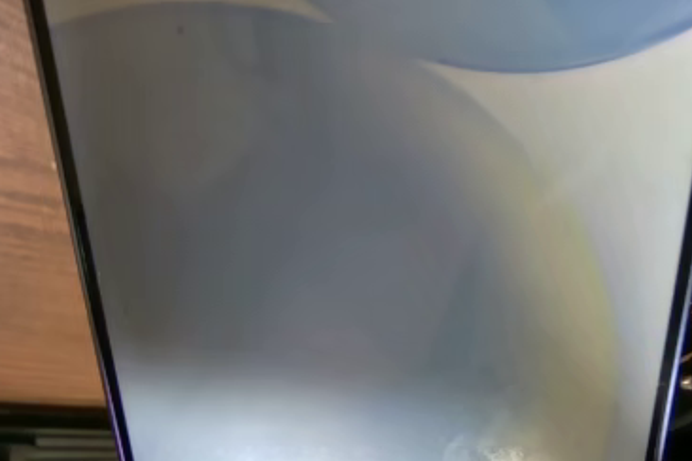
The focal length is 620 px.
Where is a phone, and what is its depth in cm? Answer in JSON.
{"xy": [384, 148], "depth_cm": 6.7}
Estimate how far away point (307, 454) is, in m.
0.083
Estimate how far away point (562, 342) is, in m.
0.077
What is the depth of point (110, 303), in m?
0.075
